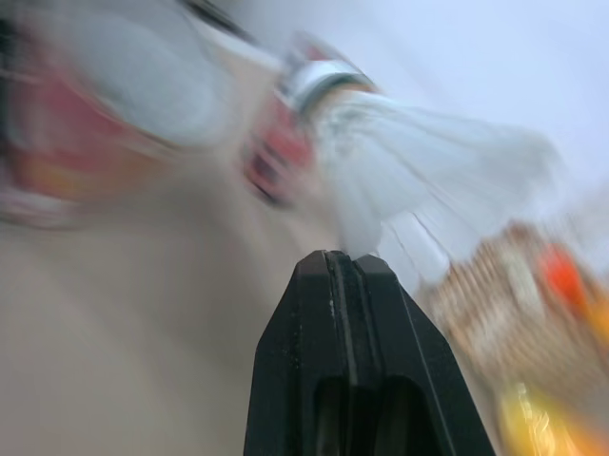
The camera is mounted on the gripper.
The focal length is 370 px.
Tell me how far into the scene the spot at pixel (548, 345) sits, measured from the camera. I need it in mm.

It's 343 mm away.

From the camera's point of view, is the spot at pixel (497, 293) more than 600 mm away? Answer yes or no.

no

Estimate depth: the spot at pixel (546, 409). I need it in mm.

Looks like 285 mm.

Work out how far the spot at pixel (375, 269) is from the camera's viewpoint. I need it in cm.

7.8 cm, roughly.

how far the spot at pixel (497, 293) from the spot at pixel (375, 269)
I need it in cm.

It comes to 30.7 cm.

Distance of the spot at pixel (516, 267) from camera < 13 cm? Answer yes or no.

no

